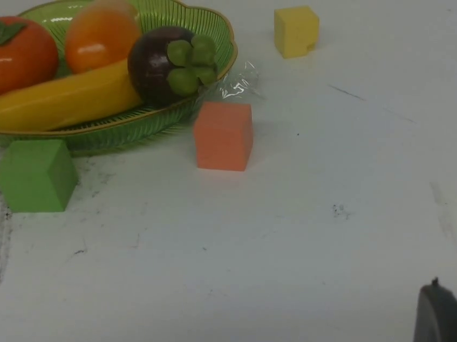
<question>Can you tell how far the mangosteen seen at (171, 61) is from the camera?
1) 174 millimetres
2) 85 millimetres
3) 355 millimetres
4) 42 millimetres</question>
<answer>3</answer>
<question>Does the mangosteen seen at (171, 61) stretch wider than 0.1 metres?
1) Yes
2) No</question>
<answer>2</answer>
